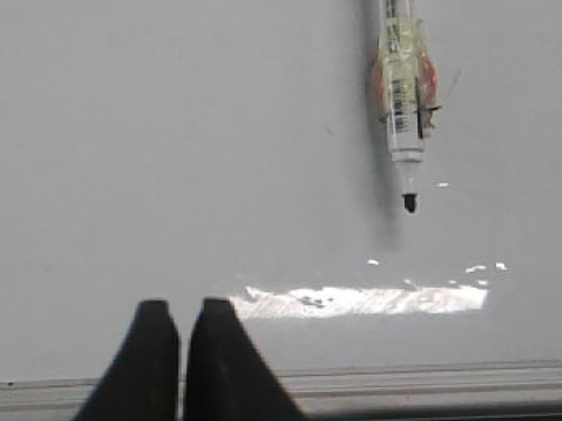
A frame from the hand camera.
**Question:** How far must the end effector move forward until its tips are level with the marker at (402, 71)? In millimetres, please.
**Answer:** 233

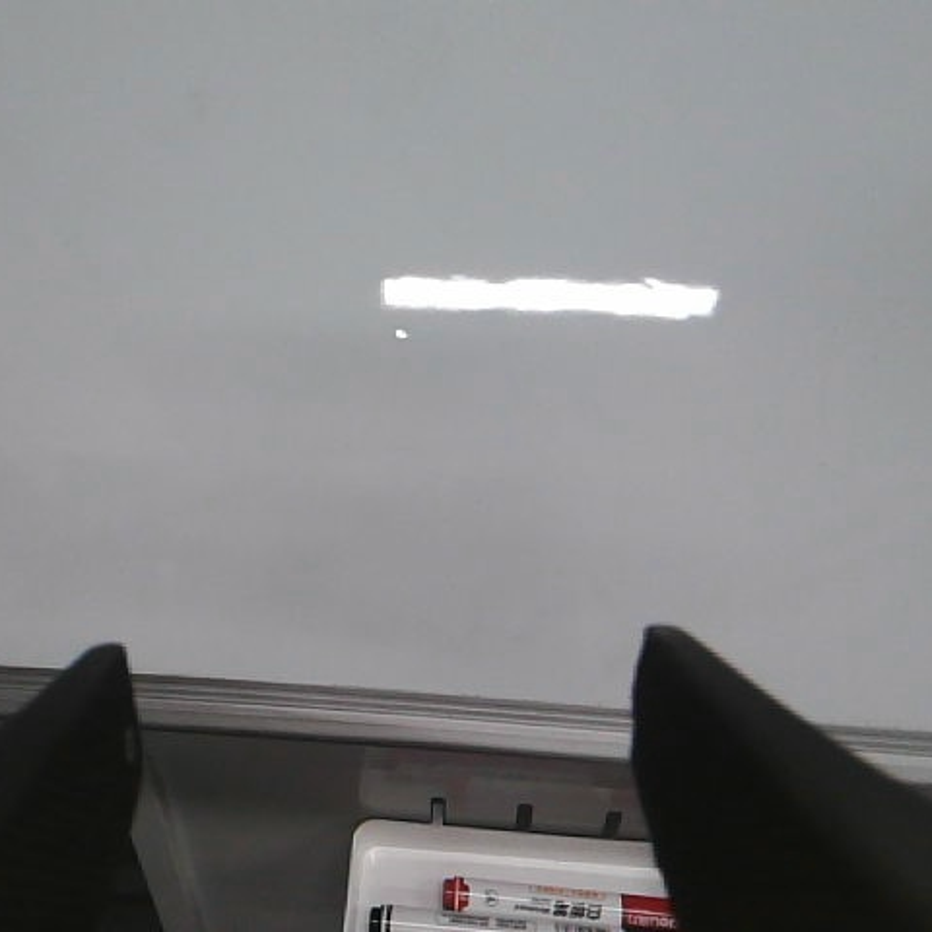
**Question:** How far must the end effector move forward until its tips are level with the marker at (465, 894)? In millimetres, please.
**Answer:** 234

